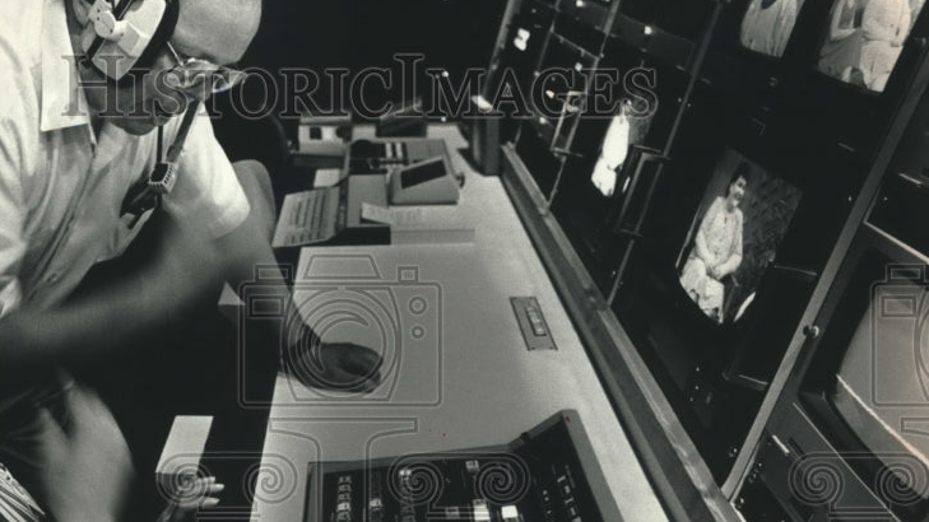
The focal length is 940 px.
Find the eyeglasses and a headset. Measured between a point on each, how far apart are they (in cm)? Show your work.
Eyeglasses: at (200, 74), depth ≈ 123.5 cm
Headset: at (151, 27), depth ≈ 117.4 cm
Gap in the image plane ≈ 6.9 cm
Depth gap = 123.5 - 117.4 = 6.1 cm
Distance = √(gap in the image plane² + depth gap²) = √(6.9² + 6.1²) = 9.2 cm
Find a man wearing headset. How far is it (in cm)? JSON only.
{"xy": [108, 141], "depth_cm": 121.4}
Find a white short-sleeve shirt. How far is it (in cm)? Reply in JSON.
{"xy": [47, 150], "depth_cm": 117.9}
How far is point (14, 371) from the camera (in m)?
1.240
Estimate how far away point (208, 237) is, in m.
1.383
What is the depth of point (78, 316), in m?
1.267
